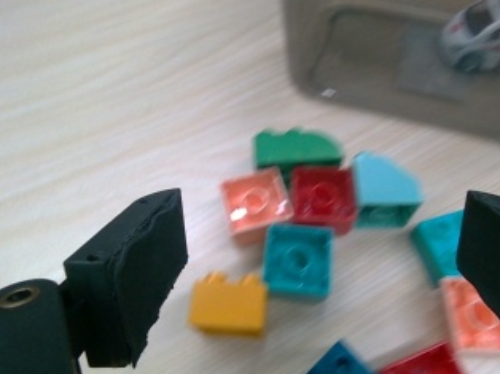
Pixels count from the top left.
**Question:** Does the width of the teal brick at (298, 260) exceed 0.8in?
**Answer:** yes

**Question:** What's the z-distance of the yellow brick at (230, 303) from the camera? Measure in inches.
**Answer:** Maybe 5.9in.

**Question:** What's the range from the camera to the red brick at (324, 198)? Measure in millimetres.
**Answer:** Close to 186mm.

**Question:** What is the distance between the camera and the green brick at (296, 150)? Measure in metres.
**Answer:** It's roughly 0.186m from the lens.

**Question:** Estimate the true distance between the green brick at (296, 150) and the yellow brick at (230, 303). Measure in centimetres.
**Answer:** It's about 8.5cm.

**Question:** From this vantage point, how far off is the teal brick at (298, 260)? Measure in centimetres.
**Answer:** Around 16.9cm.

